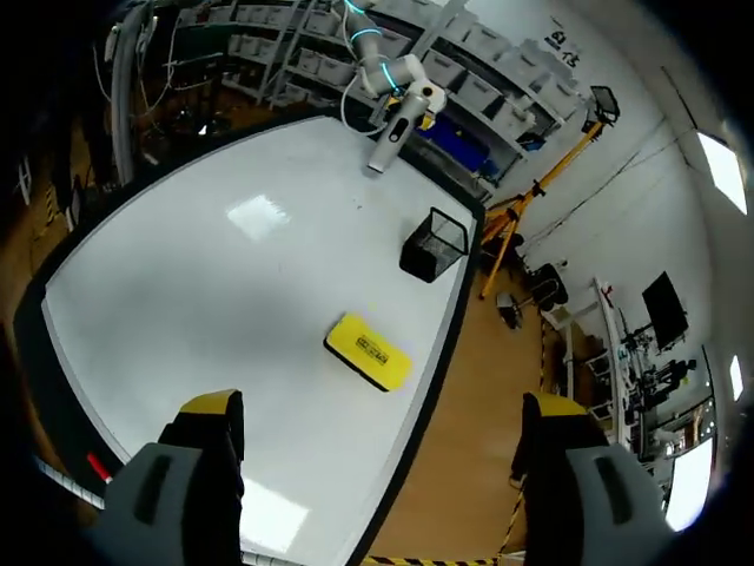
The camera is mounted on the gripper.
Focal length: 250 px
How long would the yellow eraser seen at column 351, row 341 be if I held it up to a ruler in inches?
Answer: 4.4 inches
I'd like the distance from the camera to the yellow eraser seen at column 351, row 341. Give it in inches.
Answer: 11.9 inches
